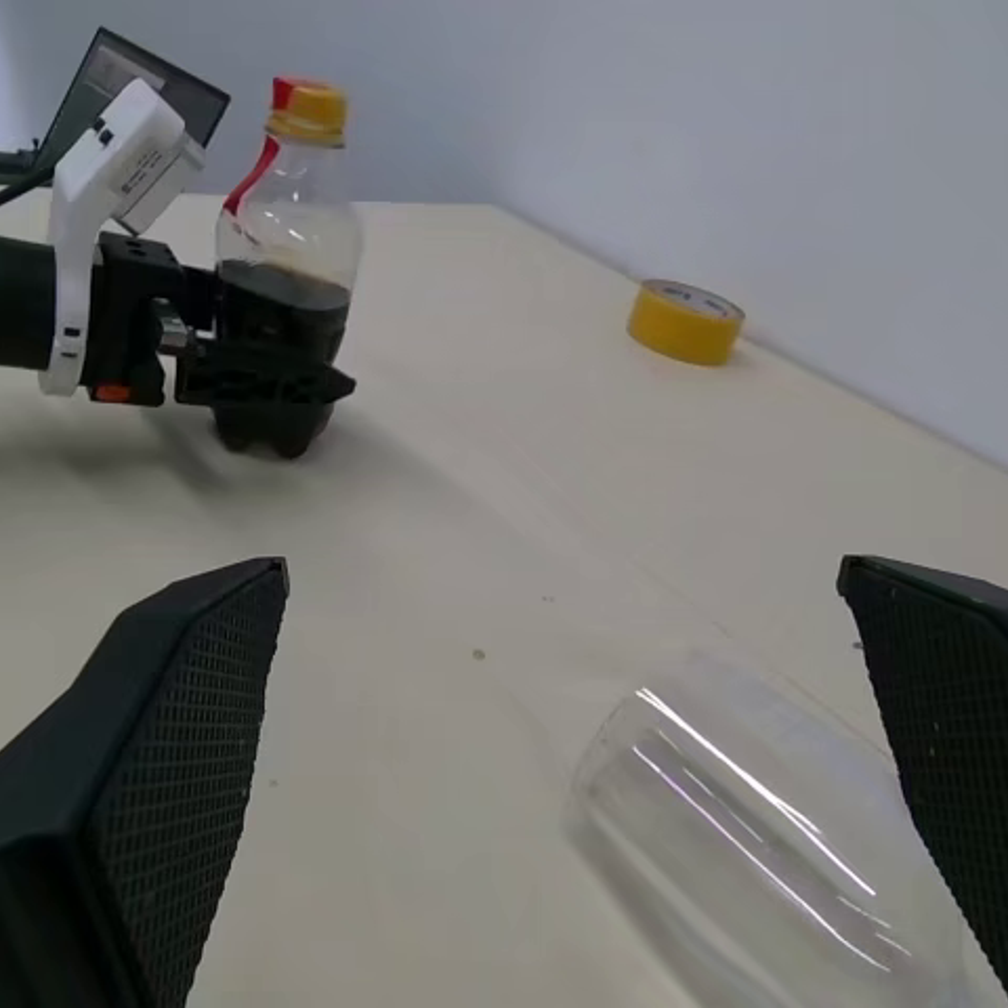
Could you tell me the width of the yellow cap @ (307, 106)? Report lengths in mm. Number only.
26

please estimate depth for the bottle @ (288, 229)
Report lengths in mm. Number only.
327

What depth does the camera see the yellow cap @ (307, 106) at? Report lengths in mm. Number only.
308

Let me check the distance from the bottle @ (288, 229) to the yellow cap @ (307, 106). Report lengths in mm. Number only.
46

